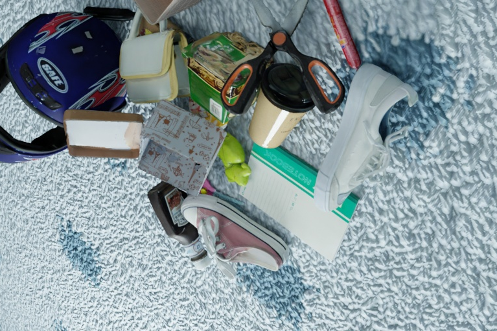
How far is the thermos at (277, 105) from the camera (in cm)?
92.3
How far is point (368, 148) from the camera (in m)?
0.802
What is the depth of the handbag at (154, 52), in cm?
103.3
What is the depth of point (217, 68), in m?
0.906
